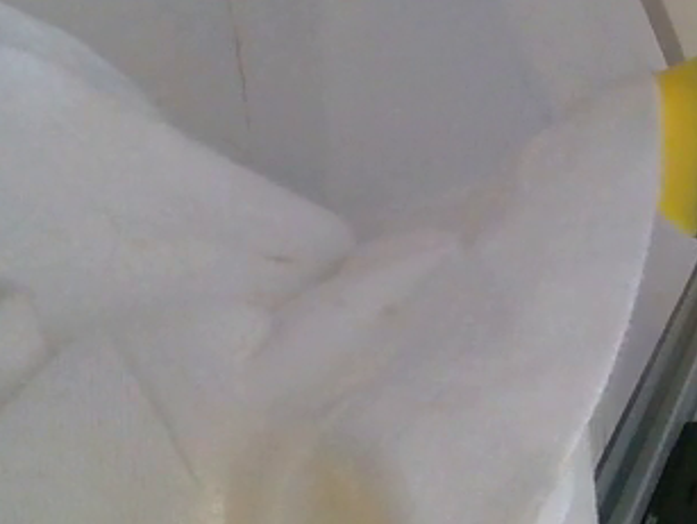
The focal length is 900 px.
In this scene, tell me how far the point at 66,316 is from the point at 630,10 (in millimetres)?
397

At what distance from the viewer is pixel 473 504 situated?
8.6 centimetres

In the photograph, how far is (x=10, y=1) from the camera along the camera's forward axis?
0.761 feet

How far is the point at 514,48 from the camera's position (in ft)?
1.316

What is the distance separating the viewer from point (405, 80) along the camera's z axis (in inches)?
13.44

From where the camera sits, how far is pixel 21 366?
0.202m

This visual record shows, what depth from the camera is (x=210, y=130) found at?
0.269 m

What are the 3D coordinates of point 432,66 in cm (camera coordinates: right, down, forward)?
(3.4, -7.7, 35.5)

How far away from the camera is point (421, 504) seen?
8.7cm

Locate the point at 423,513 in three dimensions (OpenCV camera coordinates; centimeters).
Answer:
(0.7, 2.5, 8.6)

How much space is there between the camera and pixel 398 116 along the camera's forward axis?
1.097 ft

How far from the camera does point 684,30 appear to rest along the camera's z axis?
572 millimetres

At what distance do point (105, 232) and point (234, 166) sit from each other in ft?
0.162

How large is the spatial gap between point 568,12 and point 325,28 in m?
0.182

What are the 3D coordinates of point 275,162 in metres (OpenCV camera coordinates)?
(-0.023, -0.032, 0.287)
